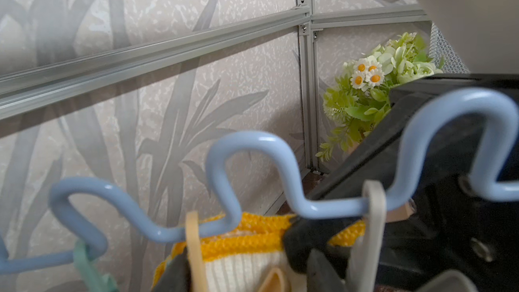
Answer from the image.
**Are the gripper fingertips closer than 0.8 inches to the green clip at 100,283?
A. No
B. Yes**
A

